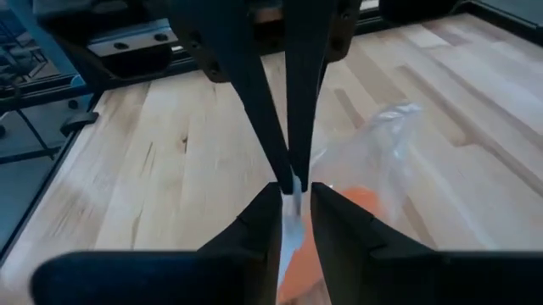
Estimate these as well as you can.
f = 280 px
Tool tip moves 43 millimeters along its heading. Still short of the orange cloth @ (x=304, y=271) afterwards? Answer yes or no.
yes
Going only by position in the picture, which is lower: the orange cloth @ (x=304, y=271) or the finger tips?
the orange cloth @ (x=304, y=271)
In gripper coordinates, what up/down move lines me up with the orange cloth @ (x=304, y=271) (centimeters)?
down 11.3 centimeters
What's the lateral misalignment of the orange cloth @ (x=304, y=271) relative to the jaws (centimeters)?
right 1.6 centimeters
